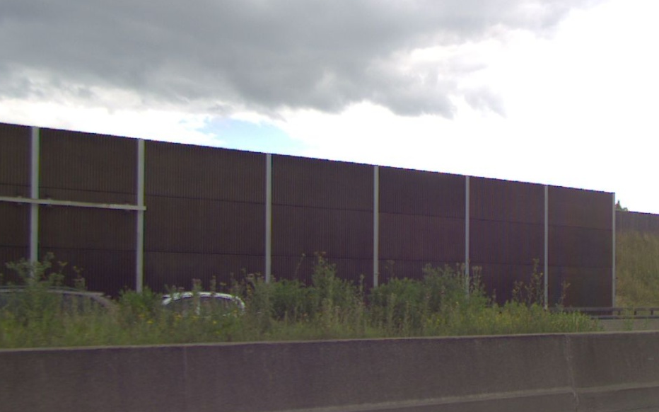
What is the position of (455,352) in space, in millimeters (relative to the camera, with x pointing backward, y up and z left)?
(-7214, -1487, -1345)

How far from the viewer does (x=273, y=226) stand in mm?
28737

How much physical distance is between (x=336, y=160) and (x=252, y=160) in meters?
3.77

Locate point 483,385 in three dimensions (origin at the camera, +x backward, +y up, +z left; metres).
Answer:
(-7.27, -1.85, -1.66)

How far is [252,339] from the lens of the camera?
675 centimetres

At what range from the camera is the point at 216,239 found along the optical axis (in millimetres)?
27593

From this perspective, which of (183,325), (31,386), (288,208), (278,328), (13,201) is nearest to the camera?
(31,386)

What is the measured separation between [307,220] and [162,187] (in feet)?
19.6

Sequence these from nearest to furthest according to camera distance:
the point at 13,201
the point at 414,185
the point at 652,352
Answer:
the point at 652,352 < the point at 13,201 < the point at 414,185

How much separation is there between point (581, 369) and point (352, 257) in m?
22.3

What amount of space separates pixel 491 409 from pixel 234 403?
2.83 meters

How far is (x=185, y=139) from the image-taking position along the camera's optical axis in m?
27.5

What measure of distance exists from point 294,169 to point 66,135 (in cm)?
865

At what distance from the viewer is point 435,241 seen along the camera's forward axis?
3213 cm

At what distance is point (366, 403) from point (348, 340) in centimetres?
61

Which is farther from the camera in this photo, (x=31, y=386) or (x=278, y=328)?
(x=278, y=328)

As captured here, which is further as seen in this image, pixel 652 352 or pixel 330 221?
pixel 330 221

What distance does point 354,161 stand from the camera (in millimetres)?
30663

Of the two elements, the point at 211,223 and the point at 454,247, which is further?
the point at 454,247

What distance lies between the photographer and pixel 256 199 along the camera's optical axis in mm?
28542

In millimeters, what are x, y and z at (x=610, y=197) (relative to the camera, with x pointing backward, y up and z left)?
(-37410, 497, -15468)

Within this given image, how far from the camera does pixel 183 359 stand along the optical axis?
5974 mm

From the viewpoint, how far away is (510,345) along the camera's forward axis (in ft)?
24.7
